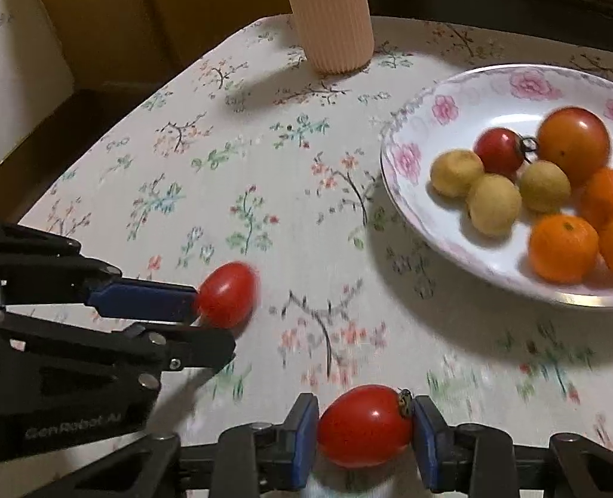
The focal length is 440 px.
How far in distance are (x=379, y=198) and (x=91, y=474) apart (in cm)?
20.9

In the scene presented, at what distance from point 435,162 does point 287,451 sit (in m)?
0.168

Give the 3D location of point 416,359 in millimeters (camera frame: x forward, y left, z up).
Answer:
(183, -47, -47)

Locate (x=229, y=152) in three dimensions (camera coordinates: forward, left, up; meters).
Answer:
(0.312, 0.056, 0.069)

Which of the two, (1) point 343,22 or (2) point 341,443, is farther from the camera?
(1) point 343,22

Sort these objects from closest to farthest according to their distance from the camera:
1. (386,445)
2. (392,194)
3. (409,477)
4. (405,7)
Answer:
(386,445) < (409,477) < (392,194) < (405,7)

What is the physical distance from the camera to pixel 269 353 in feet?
0.668

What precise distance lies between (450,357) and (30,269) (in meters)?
0.182

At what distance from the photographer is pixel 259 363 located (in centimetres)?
20.1

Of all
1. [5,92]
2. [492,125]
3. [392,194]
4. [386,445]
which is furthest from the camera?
[5,92]

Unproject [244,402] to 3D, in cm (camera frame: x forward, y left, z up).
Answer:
(19.0, 2.9, -6.8)

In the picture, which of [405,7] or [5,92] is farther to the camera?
[5,92]

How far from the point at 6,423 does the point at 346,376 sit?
0.138 meters

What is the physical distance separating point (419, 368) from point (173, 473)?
4.98 inches

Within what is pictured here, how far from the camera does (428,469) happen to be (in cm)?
9.4

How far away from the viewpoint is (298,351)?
201 millimetres

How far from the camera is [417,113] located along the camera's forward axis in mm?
245

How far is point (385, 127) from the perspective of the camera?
291mm

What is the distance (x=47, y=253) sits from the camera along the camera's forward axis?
0.595 ft

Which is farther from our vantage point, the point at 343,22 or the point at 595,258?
the point at 343,22

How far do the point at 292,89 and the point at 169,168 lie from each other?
0.117 meters

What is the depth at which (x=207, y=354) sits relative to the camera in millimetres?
184

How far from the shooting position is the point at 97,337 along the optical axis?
13.7cm
